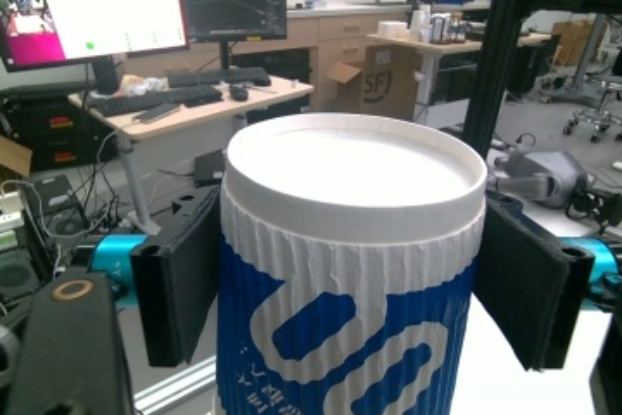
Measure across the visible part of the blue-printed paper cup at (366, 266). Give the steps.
True size ≈ 5.5 cm
Edges: (221, 262), (471, 270)
Apparent size = √((471 − 221)² + (270 − 262)²) = 250 px
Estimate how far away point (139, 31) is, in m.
1.355
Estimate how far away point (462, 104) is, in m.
2.290
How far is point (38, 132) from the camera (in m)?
2.177
